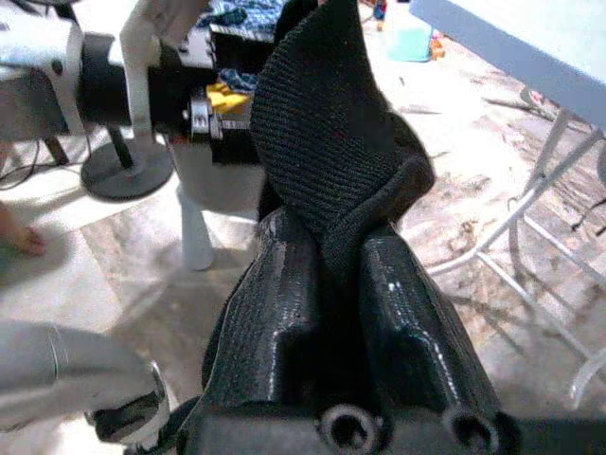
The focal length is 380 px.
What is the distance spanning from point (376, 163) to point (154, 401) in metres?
0.516

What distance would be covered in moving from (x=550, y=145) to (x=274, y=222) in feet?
2.872

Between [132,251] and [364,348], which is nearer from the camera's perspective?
[364,348]

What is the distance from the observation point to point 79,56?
0.207 m

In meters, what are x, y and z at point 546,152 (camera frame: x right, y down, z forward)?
(0.505, -0.148, 0.795)

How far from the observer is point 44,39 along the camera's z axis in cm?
19.5

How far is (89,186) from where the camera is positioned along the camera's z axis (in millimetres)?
1164

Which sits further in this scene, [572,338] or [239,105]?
[572,338]

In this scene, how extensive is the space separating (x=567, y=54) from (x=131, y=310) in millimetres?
974

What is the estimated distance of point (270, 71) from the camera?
0.088m

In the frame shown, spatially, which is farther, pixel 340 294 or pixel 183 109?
pixel 183 109

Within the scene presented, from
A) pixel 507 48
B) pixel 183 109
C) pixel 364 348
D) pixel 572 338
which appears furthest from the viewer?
pixel 572 338

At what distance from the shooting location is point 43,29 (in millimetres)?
196

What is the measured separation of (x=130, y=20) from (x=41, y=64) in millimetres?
51

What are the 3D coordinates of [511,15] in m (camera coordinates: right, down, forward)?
(0.253, -0.252, 0.465)

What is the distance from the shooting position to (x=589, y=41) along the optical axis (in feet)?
1.447

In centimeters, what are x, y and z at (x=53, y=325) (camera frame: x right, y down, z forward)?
(-25.1, 10.3, 38.6)

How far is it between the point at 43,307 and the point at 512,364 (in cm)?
115.0

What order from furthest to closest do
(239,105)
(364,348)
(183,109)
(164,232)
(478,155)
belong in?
1. (478,155)
2. (164,232)
3. (239,105)
4. (183,109)
5. (364,348)

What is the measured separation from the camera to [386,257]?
0.232ft

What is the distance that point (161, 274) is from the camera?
1.020 m

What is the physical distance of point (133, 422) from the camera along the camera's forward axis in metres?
0.464

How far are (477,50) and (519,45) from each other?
0.153 feet
